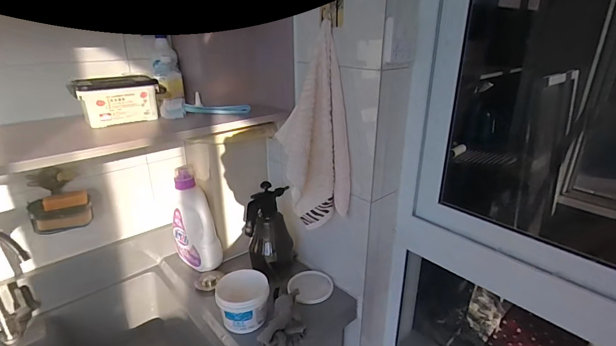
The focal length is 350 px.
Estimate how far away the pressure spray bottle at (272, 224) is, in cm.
102.2
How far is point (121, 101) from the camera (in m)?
0.799
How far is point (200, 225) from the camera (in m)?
1.016
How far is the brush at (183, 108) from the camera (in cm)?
90.3
